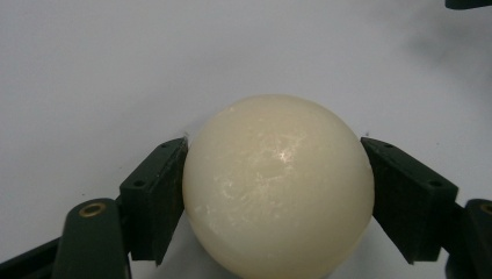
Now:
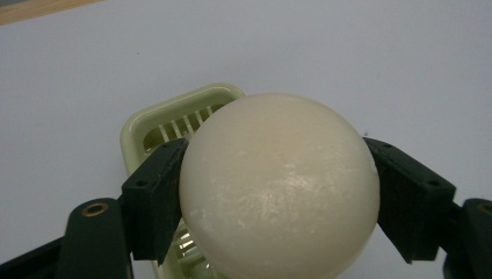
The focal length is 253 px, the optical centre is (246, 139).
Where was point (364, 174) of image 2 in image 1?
moved
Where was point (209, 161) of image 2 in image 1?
moved
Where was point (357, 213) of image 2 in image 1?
moved
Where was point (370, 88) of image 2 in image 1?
out of view
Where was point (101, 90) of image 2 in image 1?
out of view
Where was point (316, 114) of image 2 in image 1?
moved
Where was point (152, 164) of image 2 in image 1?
on the gripper
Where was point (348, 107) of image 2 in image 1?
out of view
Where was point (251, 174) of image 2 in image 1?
moved
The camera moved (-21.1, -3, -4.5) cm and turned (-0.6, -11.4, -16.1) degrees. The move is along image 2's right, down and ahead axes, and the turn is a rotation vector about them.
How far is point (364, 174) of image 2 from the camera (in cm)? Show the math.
Match in image 1: it moved, so can't triangulate
Estimated depth: about 7.5 cm
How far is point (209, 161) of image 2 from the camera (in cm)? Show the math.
Match in image 1: it moved, so can't triangulate
Estimated depth: about 7.6 cm
